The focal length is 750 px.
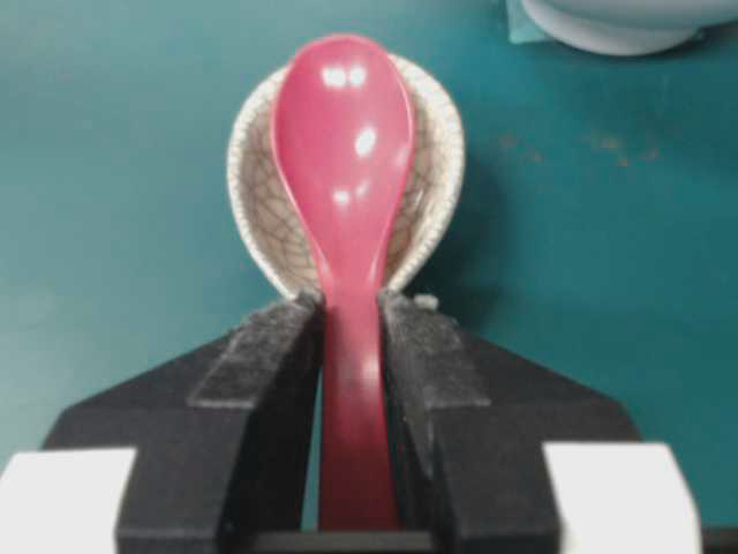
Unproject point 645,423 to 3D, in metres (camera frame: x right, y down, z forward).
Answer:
(0.069, 0.033, 0.185)

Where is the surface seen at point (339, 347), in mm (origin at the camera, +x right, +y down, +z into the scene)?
(-6, 13, 165)

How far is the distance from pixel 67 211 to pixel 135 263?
3.1cm

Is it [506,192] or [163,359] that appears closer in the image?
[163,359]

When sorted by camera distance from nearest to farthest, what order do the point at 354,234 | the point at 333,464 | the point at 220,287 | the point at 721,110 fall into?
the point at 333,464
the point at 354,234
the point at 220,287
the point at 721,110

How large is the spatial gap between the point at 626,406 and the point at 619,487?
11.8 centimetres

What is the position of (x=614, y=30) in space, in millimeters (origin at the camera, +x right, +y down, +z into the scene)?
(81, -83, 243)

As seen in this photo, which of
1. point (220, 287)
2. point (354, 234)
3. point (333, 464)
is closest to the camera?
point (333, 464)

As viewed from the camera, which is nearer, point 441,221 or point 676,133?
point 441,221

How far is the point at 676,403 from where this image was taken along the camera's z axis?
187mm

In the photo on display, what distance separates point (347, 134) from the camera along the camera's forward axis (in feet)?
0.654

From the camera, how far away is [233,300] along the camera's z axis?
20.7cm

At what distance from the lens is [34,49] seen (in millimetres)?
266

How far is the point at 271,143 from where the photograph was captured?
197 mm

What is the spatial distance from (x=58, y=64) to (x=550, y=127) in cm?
17.0

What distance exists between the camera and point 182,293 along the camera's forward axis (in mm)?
209

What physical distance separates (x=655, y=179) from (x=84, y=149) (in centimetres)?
17.8

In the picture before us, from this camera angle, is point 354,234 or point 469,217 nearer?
point 354,234

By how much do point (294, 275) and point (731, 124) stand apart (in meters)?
0.150

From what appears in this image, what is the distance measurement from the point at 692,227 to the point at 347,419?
0.402ft

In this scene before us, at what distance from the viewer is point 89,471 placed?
0.254 feet

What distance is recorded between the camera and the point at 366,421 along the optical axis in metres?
0.157

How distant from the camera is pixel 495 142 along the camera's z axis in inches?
9.28
